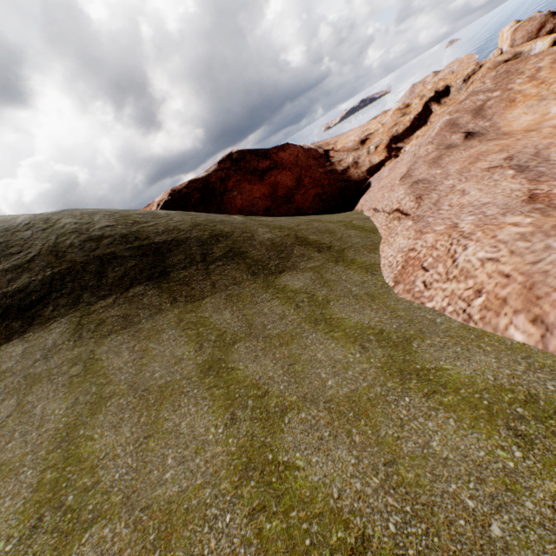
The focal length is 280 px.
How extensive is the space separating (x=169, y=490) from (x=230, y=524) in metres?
1.21

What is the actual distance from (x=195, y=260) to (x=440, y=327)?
940 centimetres

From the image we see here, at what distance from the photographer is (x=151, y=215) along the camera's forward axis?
16.1m

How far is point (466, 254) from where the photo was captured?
7203 millimetres

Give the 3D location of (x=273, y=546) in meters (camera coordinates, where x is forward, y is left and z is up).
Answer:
(3.15, 0.05, -3.03)

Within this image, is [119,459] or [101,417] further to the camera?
[101,417]

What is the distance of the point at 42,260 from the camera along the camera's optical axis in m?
12.0

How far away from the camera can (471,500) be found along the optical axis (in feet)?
10.0

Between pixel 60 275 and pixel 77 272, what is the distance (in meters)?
0.69

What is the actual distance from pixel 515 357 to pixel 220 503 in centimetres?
529

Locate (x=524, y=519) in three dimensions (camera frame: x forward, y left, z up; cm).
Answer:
(281, -249, -243)

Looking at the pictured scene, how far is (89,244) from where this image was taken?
12.5 meters

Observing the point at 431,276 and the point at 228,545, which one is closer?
the point at 228,545

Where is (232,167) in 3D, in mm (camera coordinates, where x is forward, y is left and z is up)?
(25656, 4209, 10222)

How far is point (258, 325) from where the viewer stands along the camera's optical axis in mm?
8336

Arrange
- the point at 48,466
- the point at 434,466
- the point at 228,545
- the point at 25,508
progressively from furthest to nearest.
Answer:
the point at 48,466 → the point at 25,508 → the point at 434,466 → the point at 228,545

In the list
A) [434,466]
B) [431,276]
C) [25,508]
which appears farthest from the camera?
[431,276]

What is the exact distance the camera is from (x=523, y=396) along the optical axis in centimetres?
407

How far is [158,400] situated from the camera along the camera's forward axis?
6207mm

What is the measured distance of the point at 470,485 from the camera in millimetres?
3197

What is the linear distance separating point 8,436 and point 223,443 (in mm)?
5440

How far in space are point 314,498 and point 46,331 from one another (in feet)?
34.7
